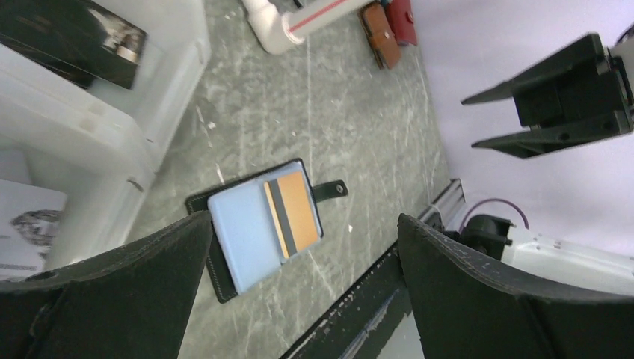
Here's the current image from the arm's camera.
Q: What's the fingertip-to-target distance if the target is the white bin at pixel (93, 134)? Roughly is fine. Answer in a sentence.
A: I'd put it at 12 cm.
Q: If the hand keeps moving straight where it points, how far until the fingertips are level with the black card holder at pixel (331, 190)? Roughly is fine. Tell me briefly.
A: About 18 cm, forward only.
